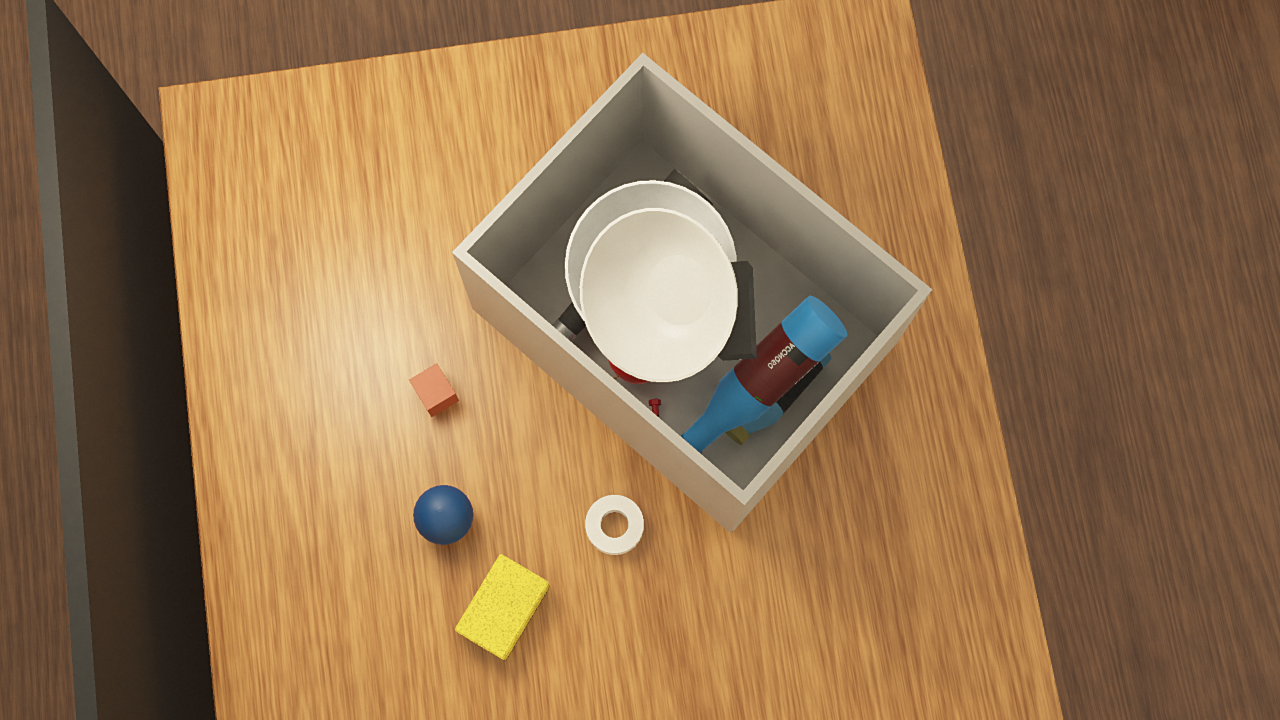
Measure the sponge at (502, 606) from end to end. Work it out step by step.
True size: about 9.6 cm
Endpoints: (479, 645), (525, 569)
Size in the image = sqrt((525 - 479)^2 + (645 - 569)^2) = 89 px
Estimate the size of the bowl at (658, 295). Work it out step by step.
True size: about 17.6 cm
Endpoints: (598, 235), (717, 354)
Size in the image = sqrt((717 - 598)^2 + (354 - 235)^2) = 168 px
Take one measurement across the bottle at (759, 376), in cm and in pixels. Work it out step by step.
True size: about 5.7 cm
Endpoints: (743, 359), (779, 398)
Size in the image = sqrt((779 - 743)^2 + (398 - 359)^2) = 53 px
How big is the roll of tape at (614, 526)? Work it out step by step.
True size: about 6.6 cm
Endpoints: (614, 495), (614, 554)
Size in the image = 554 - 495 = 59 px
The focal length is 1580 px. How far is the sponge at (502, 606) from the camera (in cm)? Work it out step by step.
Depth = focal length * true size / size in the image = 1580 * 9.6 / 89 = 170.4 cm
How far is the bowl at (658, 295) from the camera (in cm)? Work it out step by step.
Depth = focal length * true size / size in the image = 1580 * 17.6 / 168 = 165.5 cm
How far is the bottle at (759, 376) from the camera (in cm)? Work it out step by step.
Depth = focal length * true size / size in the image = 1580 * 5.7 / 53 = 169.9 cm
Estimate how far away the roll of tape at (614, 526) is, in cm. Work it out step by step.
Depth = focal length * true size / size in the image = 1580 * 6.6 / 59 = 176.7 cm
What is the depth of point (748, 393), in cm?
172.1
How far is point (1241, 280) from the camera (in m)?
2.69
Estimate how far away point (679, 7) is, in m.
2.81
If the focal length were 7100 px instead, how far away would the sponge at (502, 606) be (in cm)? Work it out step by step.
Depth = focal length * true size / size in the image = 7100 * 9.6 / 89 = 765.8 cm
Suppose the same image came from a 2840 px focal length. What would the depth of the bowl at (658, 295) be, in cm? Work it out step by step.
Depth = focal length * true size / size in the image = 2840 * 17.6 / 168 = 297.5 cm
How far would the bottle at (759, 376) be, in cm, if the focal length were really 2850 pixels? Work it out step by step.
Depth = focal length * true size / size in the image = 2850 * 5.7 / 53 = 306.5 cm
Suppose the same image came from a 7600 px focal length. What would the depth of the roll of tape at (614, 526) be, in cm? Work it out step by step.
Depth = focal length * true size / size in the image = 7600 * 6.6 / 59 = 850.2 cm
